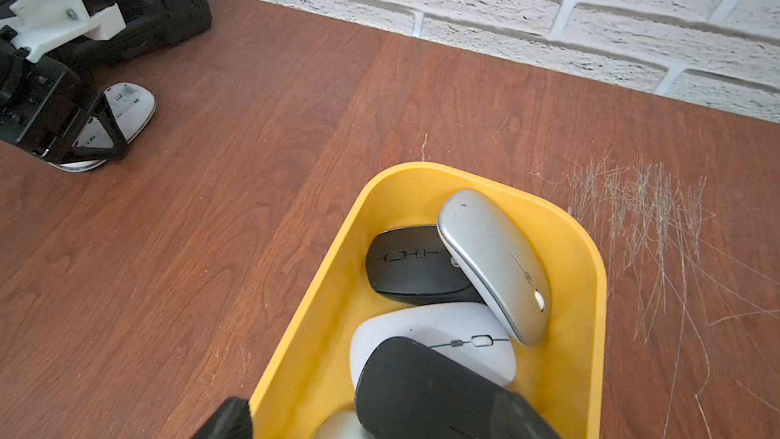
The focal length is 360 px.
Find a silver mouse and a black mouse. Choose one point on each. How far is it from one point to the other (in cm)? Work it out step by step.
Silver mouse: pixel (485, 241), depth ≈ 23.7 cm
Black mouse: pixel (414, 275), depth ≈ 26.2 cm
Difference in the image plane ≈ 5.1 cm
Depth difference = 26.2 - 23.7 = 2.5 cm
Distance = sqrt(difference in the image plane^2 + depth difference^2) = sqrt(5.1^2 + 2.5^2) = 5.7 cm
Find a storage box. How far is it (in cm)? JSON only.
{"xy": [305, 387], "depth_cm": 23.7}
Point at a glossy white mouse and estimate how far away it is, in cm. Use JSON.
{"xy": [461, 330], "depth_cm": 24.2}
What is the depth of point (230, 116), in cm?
38.9
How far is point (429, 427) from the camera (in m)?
0.205
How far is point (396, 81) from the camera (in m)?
0.427
